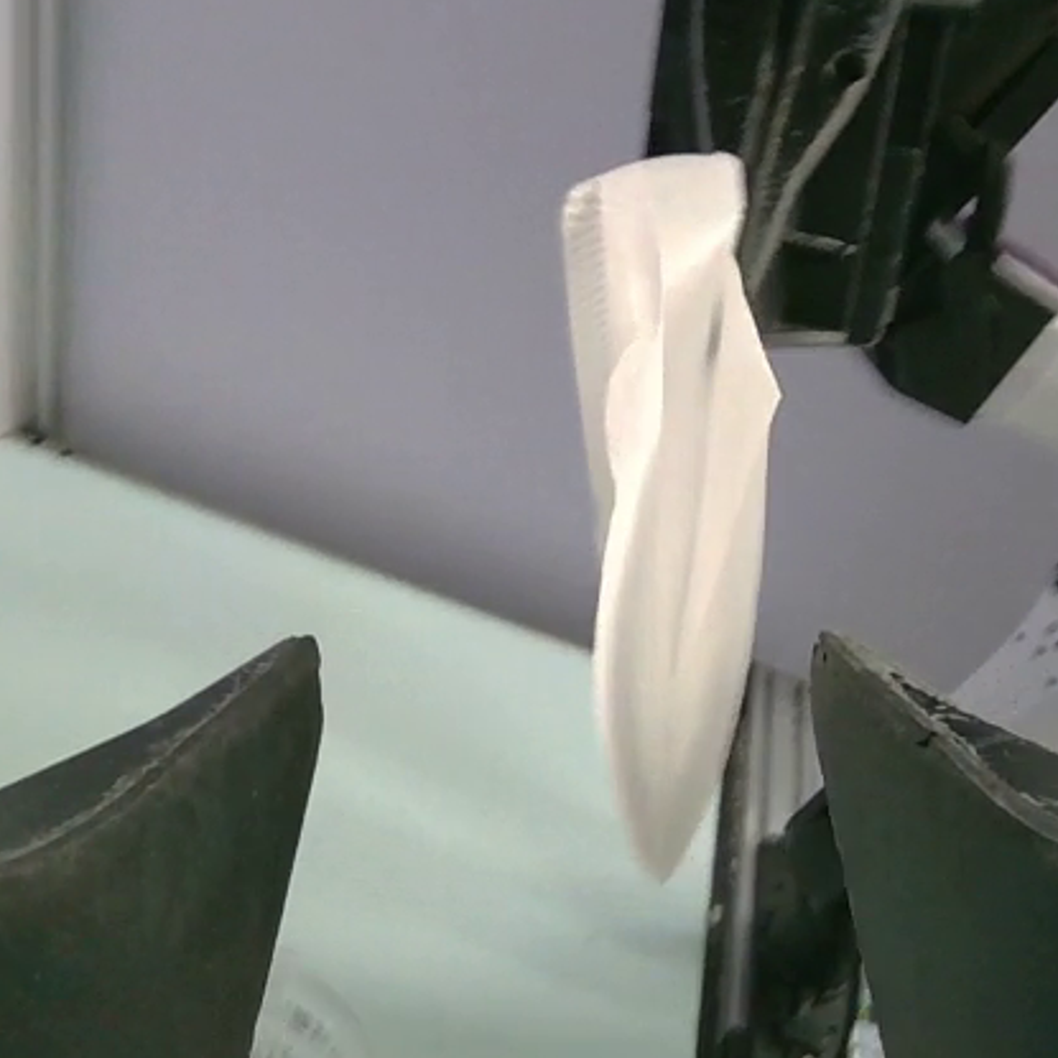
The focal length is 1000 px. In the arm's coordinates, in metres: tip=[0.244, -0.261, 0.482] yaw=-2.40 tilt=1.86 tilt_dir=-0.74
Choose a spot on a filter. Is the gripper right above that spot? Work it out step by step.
Filter: at (676, 493)
Going straight down, the gripper lands at: (565, 656)
Offset right in the image ≈ 0.006 m
Offset up in the image ≈ -0.005 m, ignoring height (the point only appears above the landing spot because of the viewpoint)
Image right, in the arm's axes = (cos(yaw), sin(yaw)) = (cos(-2.40), sin(-2.40)) = (-0.737, -0.675)
Image up, in the arm's axes = (-sin(yaw), cos(yaw)) = (0.675, -0.737)
Move = offset right × image right + offset up × image up = 0.006 × (-0.737, -0.675) + (-0.005) × (0.675, -0.737) = (-0.008, 0.000) m
Target = tip + move = (0.244, -0.261) + (-0.008, 0.000) = (0.236, -0.261) m
Length of the move = √((-0.008)² + 0.000²) = 0.008 m
Lined up (within 0.02 m)? 0.008 < 0.02, so yes
